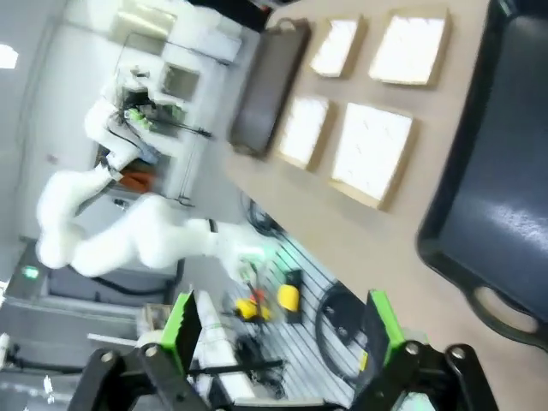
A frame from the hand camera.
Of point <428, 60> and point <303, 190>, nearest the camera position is point <428, 60>.
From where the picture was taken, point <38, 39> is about 216.9 cm away.
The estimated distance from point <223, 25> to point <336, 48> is 350.7 cm.
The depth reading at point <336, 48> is 58.0 cm.
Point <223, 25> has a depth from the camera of 335.3 cm.
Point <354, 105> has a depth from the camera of 47.8 cm.
